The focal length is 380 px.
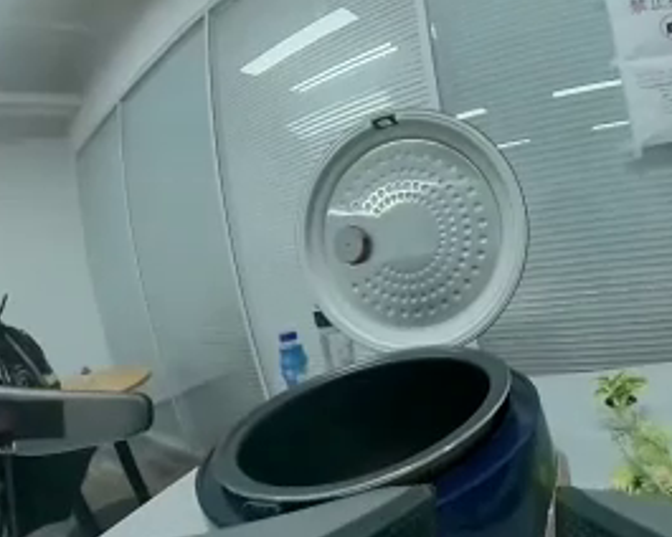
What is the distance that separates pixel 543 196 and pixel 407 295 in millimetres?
700

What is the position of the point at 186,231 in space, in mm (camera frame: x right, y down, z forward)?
(-756, -186, 2027)

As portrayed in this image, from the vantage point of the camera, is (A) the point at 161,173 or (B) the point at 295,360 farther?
(A) the point at 161,173

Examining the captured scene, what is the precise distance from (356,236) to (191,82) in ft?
6.034

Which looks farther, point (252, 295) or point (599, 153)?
point (252, 295)

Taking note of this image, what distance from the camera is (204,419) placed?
2.283 metres

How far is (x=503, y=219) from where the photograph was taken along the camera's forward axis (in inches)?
13.77

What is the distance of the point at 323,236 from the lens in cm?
47.1

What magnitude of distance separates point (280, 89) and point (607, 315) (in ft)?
4.559

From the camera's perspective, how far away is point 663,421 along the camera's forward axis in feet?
1.299

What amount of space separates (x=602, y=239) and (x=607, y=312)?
8.00 inches

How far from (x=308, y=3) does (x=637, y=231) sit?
1385 mm

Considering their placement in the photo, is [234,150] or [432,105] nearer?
[432,105]

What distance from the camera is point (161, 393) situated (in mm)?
2628

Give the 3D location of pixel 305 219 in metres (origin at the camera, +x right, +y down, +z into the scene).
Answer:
(-0.036, -0.058, 0.468)

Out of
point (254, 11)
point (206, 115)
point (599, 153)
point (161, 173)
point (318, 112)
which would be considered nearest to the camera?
point (599, 153)

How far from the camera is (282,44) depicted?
145.0cm

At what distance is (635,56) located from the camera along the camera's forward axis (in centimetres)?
67.8

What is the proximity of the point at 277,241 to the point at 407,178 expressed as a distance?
3.956 ft

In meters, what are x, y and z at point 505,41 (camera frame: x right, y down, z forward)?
(0.415, -0.640, 0.904)

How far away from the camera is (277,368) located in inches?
67.47

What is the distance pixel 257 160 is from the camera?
1.598 meters

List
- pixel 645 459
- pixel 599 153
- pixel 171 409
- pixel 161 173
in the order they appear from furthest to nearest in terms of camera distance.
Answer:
pixel 171 409, pixel 161 173, pixel 599 153, pixel 645 459
